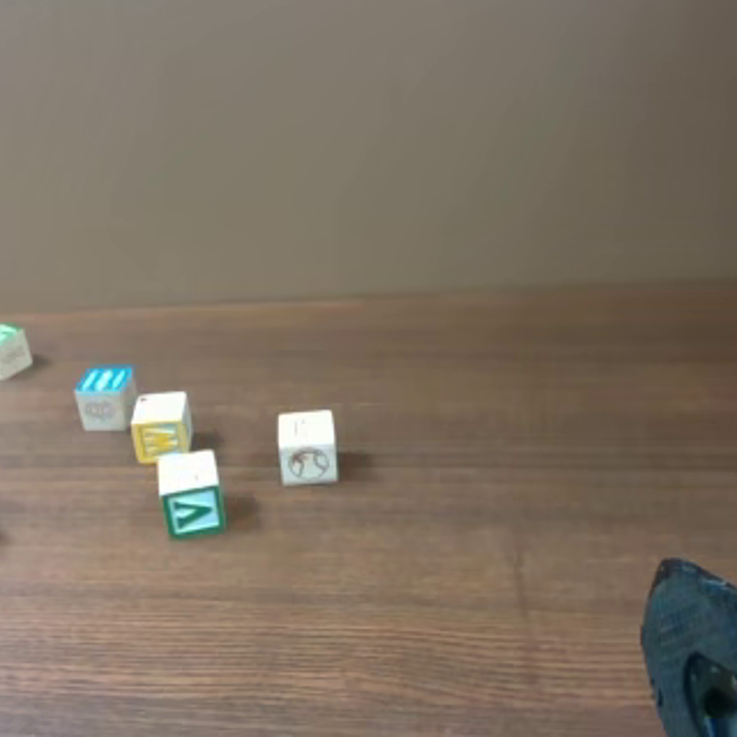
Should a stitched panorama frame go on the left or right edge to reveal more space on the green-faced cube at 192,503's side of the gripper?

left

If the green-faced cube at 192,503 were nudged toward the picture's centre line, which way would it travel, right or left?

right

